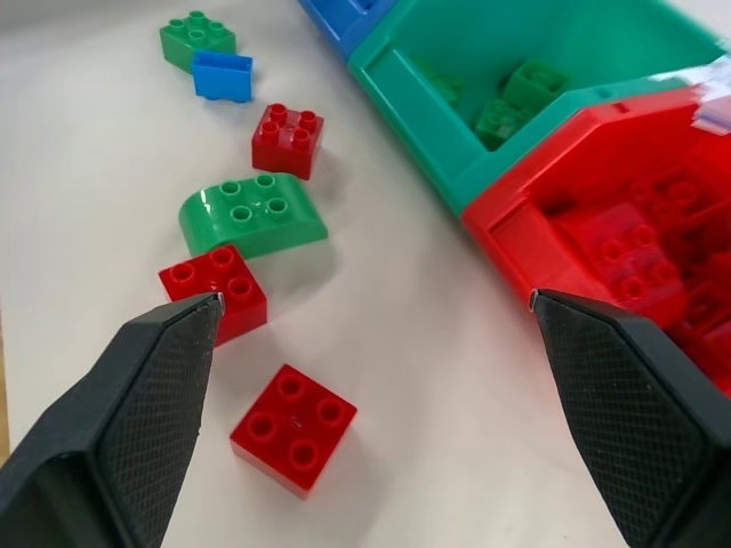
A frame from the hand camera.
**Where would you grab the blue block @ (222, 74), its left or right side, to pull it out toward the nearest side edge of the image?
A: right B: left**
B

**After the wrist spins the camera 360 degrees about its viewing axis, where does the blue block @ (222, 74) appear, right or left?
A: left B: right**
A

